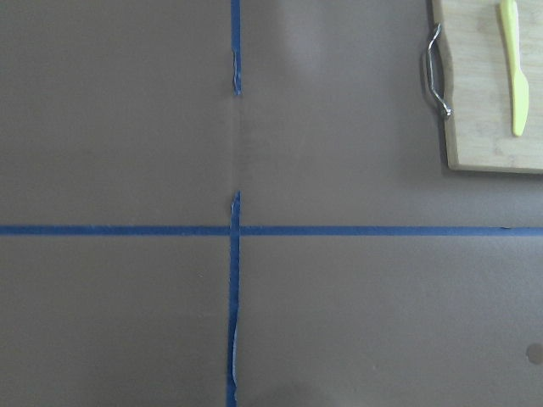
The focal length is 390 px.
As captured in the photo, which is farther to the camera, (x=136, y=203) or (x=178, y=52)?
(x=178, y=52)

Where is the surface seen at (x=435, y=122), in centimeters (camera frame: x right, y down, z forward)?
(18.7, -9.5, 45.1)

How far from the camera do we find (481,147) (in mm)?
436

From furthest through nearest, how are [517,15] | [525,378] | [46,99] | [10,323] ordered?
1. [517,15]
2. [525,378]
3. [46,99]
4. [10,323]

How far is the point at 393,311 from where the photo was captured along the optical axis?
406mm

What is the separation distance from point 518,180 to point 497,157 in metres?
0.047

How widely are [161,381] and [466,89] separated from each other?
443 mm

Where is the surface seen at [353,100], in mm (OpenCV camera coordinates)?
(91, -117, 440)

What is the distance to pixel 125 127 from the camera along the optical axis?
0.396 m

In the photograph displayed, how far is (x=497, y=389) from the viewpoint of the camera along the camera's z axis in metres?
0.410

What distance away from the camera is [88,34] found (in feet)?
1.335

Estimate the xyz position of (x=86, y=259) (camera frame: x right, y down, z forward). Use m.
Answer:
(-0.173, 0.050, 0.370)

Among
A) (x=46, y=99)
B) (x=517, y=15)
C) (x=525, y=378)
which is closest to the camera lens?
(x=46, y=99)

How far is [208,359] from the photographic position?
1.218 feet

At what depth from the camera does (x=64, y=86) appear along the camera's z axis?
0.394m

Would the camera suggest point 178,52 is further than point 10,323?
Yes

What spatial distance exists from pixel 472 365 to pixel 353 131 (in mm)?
277

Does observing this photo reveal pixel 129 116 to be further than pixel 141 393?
Yes

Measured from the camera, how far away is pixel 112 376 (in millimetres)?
356

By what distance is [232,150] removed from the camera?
0.409 m

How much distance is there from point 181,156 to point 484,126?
334mm

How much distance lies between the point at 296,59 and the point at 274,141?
0.099 metres

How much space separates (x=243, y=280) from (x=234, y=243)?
0.037 metres
